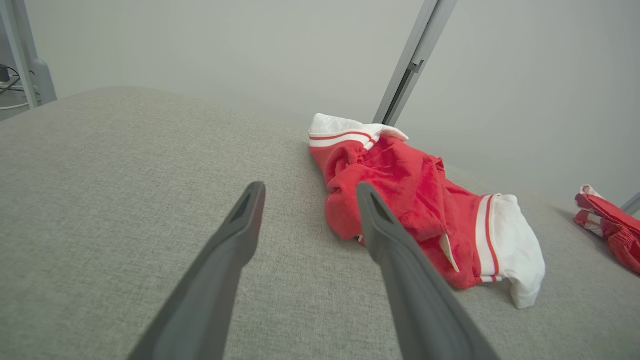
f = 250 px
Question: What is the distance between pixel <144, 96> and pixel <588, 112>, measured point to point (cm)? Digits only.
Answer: 113.2

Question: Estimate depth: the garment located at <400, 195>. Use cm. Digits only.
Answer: 19.1

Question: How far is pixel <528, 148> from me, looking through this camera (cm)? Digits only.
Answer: 77.2

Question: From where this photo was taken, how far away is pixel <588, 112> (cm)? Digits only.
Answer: 69.3

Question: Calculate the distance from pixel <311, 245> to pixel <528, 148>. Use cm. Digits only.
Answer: 89.4

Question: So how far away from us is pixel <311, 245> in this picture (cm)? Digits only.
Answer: 21.4

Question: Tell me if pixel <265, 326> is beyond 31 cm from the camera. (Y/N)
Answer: N

